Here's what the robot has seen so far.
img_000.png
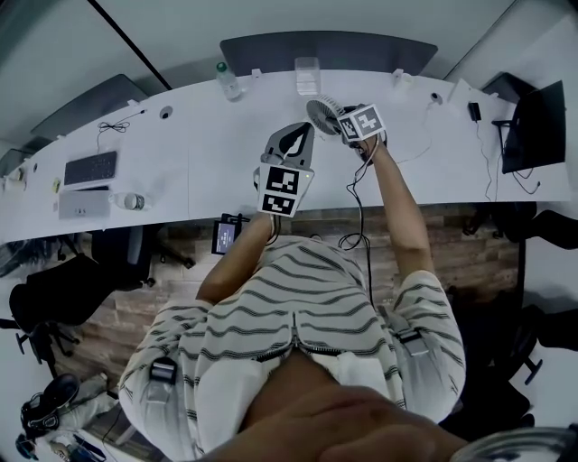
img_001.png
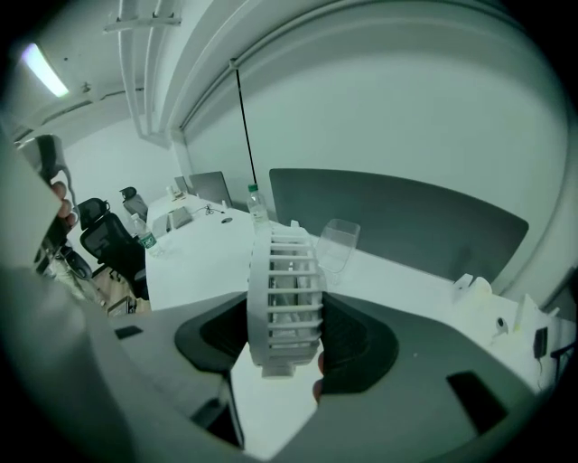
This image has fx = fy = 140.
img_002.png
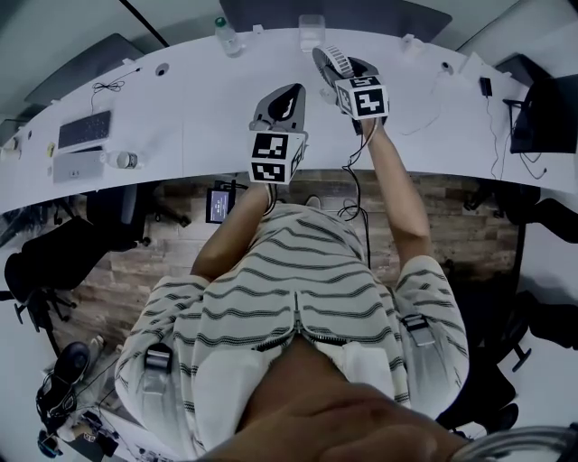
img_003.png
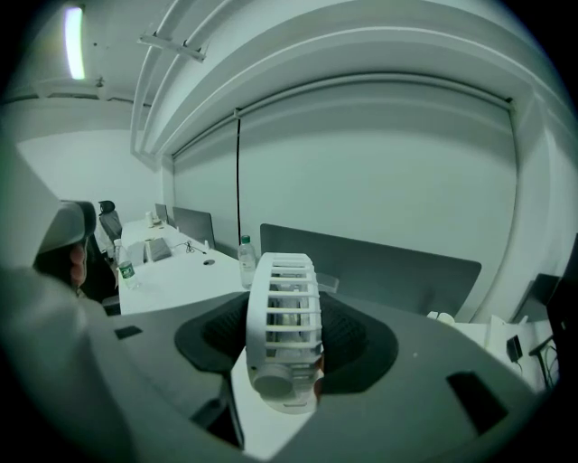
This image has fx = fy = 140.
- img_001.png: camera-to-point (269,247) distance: 96 mm
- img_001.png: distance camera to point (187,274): 416 mm
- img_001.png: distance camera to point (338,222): 397 mm
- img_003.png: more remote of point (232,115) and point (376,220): point (232,115)
